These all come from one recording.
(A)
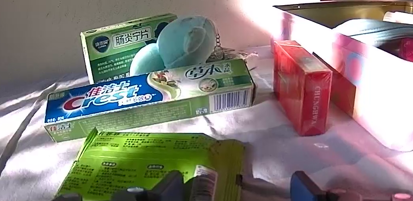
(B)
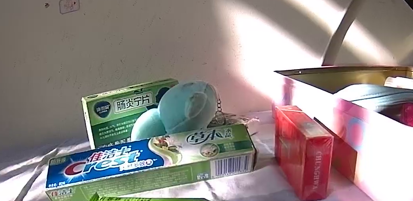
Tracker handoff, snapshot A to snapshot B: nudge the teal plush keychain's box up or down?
Down.
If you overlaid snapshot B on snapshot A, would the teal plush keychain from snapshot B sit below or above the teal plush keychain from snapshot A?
Below.
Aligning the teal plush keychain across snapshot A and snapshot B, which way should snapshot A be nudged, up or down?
Down.
